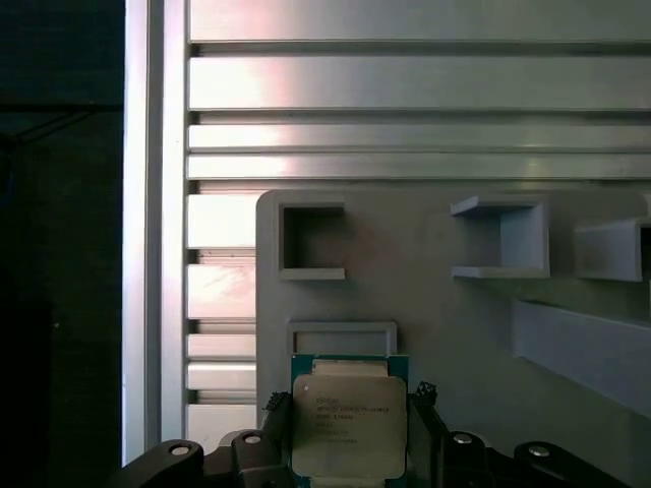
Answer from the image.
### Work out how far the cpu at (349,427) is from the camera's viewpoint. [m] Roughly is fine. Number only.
0.15

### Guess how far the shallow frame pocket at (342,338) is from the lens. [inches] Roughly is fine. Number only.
8

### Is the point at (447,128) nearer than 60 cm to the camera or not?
Yep.

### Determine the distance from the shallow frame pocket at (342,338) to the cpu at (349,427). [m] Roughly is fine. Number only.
0.06

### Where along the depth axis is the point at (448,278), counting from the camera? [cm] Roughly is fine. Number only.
22

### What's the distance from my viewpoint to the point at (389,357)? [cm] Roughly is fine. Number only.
16

